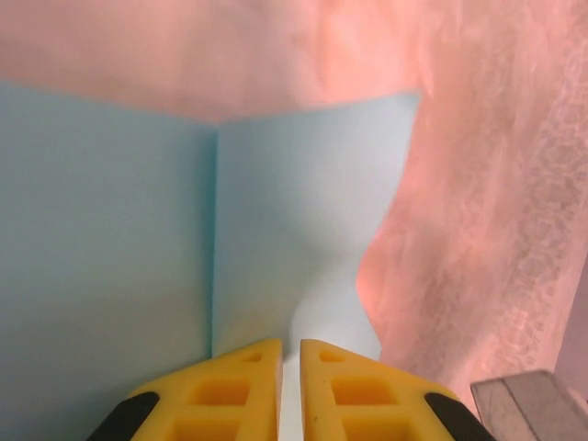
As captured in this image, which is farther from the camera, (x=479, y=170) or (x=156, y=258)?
(x=479, y=170)

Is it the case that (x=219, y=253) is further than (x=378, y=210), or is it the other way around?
(x=378, y=210)

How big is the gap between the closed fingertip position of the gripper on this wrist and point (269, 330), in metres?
0.010

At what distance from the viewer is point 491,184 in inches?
6.82

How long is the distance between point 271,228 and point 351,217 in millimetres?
30

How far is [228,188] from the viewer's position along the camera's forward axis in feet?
0.239

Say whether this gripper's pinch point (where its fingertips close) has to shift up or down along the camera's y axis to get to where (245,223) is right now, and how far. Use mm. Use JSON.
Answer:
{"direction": "up", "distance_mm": 34}

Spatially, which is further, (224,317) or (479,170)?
(479,170)

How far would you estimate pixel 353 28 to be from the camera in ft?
0.289

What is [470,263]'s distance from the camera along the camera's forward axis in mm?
178

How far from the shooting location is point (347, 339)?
117 millimetres

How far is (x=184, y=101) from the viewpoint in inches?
2.51

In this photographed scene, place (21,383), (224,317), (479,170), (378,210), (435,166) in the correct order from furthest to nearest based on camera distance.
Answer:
(479,170) > (435,166) > (378,210) > (224,317) > (21,383)

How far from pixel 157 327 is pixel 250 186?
0.111ft

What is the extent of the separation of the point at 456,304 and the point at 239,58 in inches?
6.28

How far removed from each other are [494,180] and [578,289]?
1.584 ft

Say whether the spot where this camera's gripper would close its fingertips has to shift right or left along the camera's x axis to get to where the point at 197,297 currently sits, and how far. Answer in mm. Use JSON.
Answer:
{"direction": "left", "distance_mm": 19}

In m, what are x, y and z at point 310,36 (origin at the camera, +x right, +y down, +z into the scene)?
(0.005, -0.042, 0.080)

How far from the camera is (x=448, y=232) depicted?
152 millimetres

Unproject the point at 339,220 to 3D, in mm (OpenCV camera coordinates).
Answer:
(14, -1, 99)

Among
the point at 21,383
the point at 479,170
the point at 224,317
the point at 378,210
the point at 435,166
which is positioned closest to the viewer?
the point at 21,383

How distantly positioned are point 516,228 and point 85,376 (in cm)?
23.7

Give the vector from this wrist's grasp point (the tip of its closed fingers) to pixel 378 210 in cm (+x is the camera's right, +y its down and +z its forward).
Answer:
(2.7, -3.8, 1.8)

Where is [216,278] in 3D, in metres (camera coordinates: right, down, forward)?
(-0.015, 0.012, 0.076)

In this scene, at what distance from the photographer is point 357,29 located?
8.9cm

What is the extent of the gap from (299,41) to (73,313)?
0.069 m

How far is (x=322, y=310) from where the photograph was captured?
0.340ft
